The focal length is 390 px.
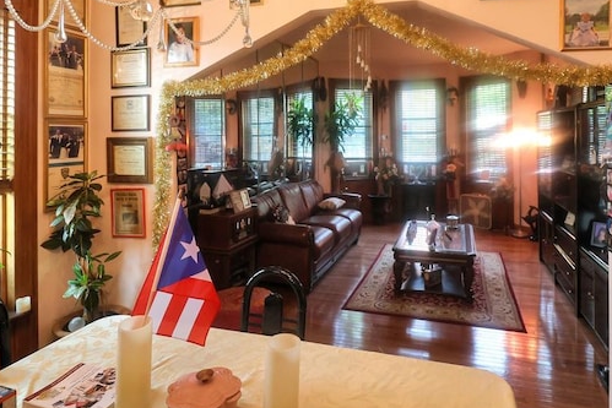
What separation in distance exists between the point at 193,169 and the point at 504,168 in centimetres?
550

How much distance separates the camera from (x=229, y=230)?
3675mm

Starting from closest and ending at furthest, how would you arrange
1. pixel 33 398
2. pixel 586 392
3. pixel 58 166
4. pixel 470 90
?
1. pixel 33 398
2. pixel 586 392
3. pixel 58 166
4. pixel 470 90

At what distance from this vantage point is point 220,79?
8.61 feet

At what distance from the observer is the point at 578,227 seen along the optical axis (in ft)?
10.9

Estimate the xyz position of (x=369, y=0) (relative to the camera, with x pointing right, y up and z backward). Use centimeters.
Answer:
(37, 118, -222)

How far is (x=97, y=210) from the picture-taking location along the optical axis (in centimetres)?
291

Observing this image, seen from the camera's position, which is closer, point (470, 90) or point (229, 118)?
point (229, 118)

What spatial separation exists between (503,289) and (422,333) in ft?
4.67

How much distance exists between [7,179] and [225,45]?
1.58 meters

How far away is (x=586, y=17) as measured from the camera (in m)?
1.88

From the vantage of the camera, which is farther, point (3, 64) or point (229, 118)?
point (229, 118)

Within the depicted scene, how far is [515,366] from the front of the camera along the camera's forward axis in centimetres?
271

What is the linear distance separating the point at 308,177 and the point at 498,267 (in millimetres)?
3312

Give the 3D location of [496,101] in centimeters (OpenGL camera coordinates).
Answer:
(337, 183, -666)

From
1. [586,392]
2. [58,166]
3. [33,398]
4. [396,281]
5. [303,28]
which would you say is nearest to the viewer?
[33,398]

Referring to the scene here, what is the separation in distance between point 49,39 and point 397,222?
20.3 ft

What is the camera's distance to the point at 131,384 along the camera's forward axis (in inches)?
44.2

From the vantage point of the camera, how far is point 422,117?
738 centimetres

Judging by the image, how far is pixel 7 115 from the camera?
257 cm

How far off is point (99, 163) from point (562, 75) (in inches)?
121

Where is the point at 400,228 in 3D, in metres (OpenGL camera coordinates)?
(1.77, -0.45, -7.22)

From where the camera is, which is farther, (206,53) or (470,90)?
(470,90)
